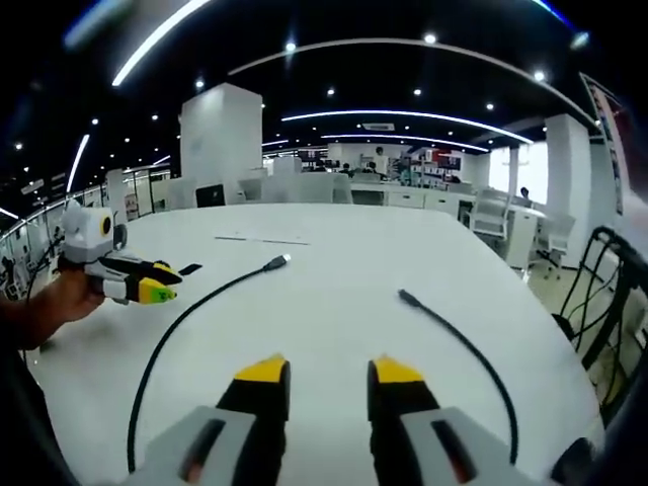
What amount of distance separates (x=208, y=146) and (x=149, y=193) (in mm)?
4246

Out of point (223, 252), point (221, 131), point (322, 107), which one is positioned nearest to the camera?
point (223, 252)

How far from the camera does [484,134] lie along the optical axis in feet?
13.301

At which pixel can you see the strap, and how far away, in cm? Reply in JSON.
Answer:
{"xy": [189, 269], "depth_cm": 35.6}

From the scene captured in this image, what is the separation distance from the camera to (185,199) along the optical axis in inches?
55.75

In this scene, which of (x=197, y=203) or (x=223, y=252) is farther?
(x=197, y=203)

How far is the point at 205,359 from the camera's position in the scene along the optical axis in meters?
0.166

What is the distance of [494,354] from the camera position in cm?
15.1

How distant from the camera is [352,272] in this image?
343mm

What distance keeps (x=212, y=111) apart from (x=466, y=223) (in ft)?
11.858

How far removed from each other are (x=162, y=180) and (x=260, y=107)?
3.968 metres

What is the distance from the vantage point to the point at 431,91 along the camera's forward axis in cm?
275.4

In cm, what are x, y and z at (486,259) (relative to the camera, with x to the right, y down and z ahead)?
(35.3, 0.6, 37.4)

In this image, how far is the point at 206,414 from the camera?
53 millimetres

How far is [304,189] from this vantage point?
118.4 cm

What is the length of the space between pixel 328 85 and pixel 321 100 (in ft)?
2.553

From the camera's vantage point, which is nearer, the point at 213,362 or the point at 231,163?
the point at 213,362

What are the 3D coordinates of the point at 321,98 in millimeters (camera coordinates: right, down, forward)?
(-98, -3368, 3645)
